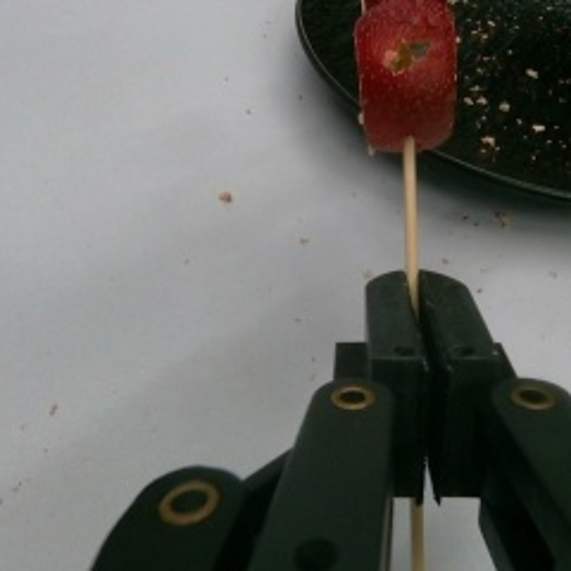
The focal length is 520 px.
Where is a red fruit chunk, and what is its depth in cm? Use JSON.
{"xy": [405, 32], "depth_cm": 8.4}
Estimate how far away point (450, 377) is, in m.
0.075
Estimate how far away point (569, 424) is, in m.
0.065
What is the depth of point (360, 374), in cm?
8.3
